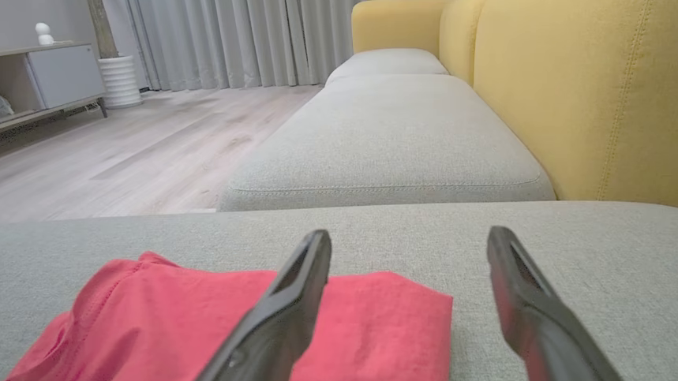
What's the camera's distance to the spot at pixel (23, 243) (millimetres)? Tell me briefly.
The camera is 445 mm from the spot at pixel (23, 243).
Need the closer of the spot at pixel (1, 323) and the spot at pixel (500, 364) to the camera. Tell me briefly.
Going with the spot at pixel (500, 364).
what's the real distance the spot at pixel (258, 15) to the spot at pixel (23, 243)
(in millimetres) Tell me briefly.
Around 3500 mm.
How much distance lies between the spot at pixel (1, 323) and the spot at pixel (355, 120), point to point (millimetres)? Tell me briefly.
It's about 633 mm.
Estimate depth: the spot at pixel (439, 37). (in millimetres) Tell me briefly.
2543 mm.
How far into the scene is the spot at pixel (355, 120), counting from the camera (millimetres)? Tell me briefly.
Estimated at 821 mm.
